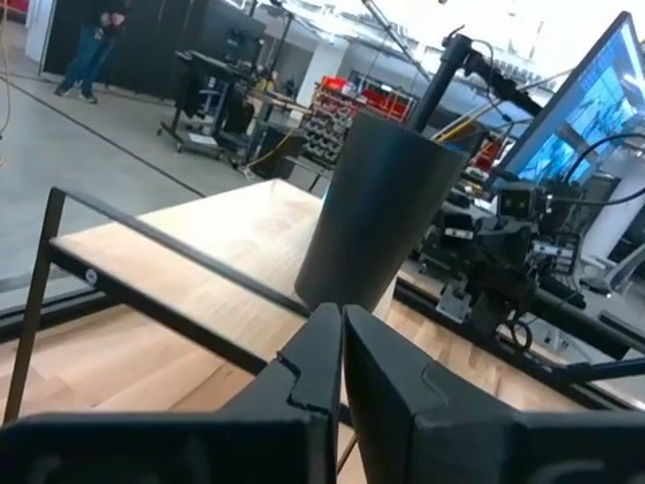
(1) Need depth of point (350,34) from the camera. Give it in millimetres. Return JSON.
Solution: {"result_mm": 4851}
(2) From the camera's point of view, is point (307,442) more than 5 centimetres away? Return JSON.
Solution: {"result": false}
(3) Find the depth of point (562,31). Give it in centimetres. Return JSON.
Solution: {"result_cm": 425.9}
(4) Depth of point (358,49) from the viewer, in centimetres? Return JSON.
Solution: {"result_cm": 486.7}
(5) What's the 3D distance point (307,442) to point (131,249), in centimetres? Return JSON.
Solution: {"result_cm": 25.3}
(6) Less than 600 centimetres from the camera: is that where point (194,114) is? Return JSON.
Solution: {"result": true}
